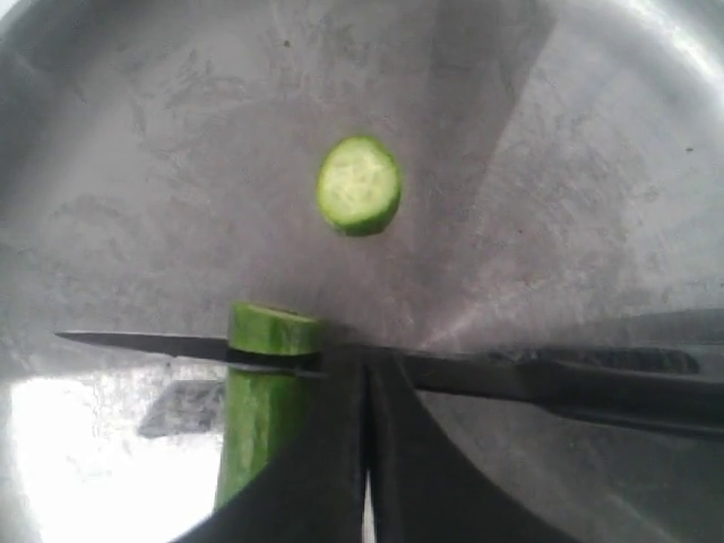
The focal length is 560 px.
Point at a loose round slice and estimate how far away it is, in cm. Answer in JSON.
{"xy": [359, 184], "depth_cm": 13.6}
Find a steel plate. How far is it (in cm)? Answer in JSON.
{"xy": [566, 137], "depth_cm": 15.3}
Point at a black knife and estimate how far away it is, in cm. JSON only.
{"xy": [497, 378], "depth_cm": 14.5}
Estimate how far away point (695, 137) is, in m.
0.157
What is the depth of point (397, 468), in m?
0.074
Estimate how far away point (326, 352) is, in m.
0.140
